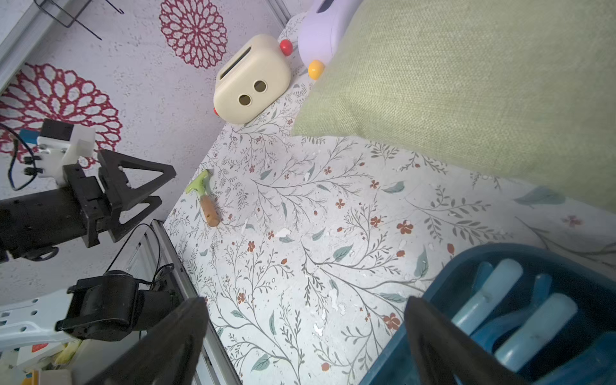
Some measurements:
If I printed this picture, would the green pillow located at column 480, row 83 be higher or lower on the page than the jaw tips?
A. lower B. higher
B
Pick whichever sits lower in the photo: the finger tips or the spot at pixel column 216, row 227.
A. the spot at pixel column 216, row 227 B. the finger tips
B
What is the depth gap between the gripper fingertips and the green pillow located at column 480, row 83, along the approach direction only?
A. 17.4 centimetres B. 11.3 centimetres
B
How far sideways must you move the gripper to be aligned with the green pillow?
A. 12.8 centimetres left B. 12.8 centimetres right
B
